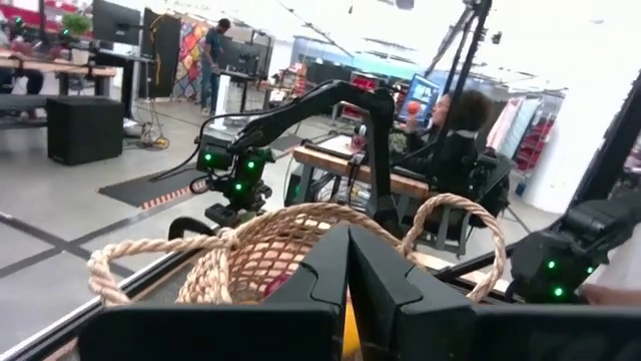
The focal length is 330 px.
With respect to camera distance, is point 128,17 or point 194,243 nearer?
point 194,243

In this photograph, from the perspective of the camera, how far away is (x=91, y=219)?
2.273m

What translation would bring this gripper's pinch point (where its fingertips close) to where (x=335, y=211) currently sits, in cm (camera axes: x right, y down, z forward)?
(0.8, 2.0, 35.2)

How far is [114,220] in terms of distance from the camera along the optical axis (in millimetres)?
2343

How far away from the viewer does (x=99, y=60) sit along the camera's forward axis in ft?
11.590

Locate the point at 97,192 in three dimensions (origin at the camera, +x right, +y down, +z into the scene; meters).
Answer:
(-1.866, 0.073, 2.665)

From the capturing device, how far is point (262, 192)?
2.371ft

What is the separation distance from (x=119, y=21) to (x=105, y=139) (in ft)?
4.784

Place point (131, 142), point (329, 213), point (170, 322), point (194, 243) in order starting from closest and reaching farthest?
point (170, 322)
point (194, 243)
point (329, 213)
point (131, 142)

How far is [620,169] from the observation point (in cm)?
61.2

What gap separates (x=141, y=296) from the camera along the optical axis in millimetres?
541

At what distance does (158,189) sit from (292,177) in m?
1.503

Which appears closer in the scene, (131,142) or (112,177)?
(112,177)

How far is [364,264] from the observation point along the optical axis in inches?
3.18

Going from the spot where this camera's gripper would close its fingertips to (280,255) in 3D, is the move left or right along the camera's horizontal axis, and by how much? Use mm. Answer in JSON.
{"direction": "left", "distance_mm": 78}

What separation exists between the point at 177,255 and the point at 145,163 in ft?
10.780

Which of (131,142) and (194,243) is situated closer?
(194,243)

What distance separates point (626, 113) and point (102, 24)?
4432 millimetres

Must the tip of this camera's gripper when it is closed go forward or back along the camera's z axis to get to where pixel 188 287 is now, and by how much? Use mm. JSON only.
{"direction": "forward", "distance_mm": 252}

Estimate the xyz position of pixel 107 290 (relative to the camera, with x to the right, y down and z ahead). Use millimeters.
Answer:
(-126, 63, 188)

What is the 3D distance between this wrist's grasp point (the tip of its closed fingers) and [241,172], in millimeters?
577

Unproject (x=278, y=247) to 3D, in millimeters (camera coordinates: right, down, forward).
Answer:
(-70, 102, 518)

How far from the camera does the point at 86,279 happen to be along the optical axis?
1.733 m

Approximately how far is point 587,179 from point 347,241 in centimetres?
75.9

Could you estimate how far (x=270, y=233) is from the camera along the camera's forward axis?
486mm

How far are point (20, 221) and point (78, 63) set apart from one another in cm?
186.3

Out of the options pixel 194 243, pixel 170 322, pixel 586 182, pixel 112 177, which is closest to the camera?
pixel 170 322
